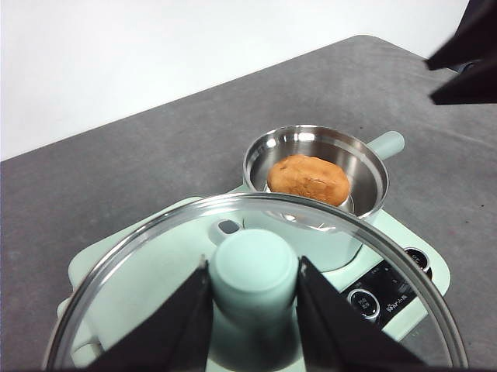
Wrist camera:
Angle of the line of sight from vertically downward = 44 deg
